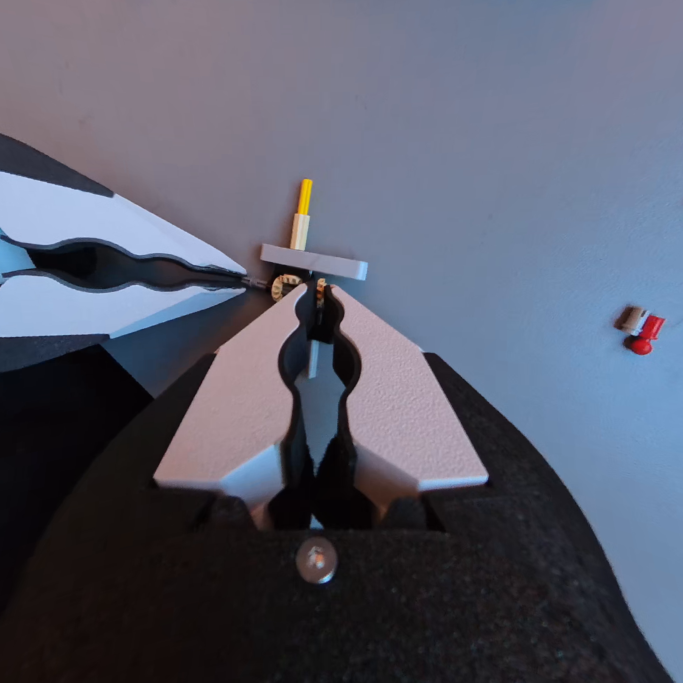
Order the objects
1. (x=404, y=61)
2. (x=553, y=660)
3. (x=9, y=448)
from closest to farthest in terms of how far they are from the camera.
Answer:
1. (x=553, y=660)
2. (x=404, y=61)
3. (x=9, y=448)

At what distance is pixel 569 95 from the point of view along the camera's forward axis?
0.399 ft

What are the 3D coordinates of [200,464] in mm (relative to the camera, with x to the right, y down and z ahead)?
(-28, 24, 67)

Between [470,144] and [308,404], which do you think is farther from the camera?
[308,404]

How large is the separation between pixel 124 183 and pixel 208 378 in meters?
0.17

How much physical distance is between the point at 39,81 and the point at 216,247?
0.15 m

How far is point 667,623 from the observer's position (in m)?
0.16

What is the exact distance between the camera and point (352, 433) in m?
0.07

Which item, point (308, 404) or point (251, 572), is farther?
point (308, 404)

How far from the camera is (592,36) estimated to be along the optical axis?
0.12 metres

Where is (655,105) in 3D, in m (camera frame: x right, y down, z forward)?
(0.104, -0.079, 0.117)

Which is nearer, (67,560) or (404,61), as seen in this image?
(67,560)

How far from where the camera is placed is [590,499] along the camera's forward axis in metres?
0.16

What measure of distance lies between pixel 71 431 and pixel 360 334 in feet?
0.66

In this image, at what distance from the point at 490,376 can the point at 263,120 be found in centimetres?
15.6

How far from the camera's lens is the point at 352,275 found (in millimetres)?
154

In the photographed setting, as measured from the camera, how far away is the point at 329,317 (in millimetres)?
127

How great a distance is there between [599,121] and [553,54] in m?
0.03

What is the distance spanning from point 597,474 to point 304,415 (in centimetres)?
13.3

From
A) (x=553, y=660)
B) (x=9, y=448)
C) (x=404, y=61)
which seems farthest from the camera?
(x=9, y=448)

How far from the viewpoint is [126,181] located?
7.18 inches

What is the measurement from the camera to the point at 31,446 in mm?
181

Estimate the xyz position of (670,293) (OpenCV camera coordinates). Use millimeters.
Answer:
(117, -18, 130)
